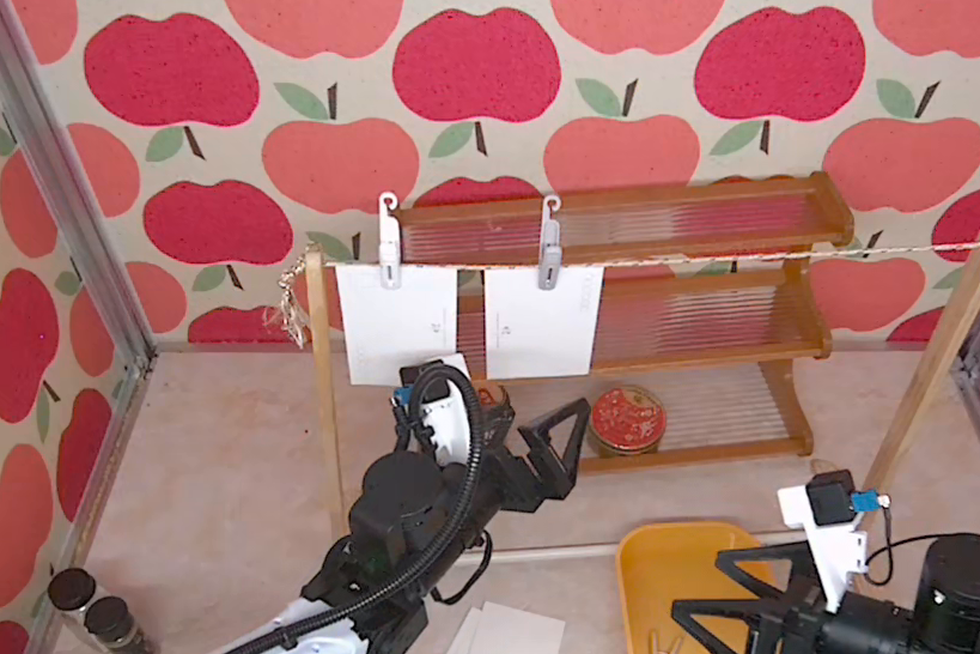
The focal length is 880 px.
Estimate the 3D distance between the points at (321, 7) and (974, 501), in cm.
94.9
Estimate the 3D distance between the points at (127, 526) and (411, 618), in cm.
58.1
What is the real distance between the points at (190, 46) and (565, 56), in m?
0.41
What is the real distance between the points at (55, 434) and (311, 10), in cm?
58.0
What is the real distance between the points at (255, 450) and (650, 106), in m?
0.64
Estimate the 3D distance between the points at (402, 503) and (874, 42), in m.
0.75
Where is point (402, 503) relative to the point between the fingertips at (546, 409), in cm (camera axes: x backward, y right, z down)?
17.6, -10.7, 7.0
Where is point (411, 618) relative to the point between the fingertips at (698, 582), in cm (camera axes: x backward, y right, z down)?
4.1, -22.0, 1.9
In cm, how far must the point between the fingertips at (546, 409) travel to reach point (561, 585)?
29.9
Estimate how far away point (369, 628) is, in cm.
61.3
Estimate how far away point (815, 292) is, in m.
1.06
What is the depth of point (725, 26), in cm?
94.9
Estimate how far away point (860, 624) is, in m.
0.60
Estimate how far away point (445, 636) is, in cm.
95.1
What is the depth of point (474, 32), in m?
0.95
